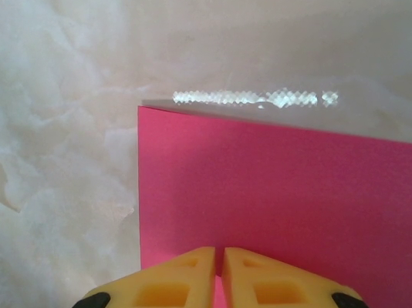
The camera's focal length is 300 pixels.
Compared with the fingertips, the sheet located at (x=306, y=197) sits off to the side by 0.8 inches right.
